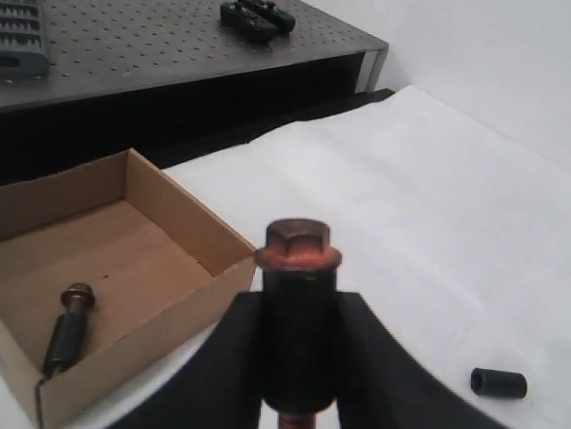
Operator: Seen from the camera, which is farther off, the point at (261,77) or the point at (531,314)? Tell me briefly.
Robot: The point at (261,77) is the farther one.
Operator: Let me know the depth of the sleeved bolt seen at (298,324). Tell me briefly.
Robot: Looks like 4.1 inches.
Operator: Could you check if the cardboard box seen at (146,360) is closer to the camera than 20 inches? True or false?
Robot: True.
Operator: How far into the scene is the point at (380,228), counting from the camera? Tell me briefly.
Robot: 18.2 inches from the camera.
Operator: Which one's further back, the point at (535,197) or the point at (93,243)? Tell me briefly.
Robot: The point at (535,197), I'd say.
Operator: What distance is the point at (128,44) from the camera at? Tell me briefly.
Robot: Around 21.1 inches.
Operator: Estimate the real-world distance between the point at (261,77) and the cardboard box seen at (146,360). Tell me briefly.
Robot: It's about 15.7 inches.
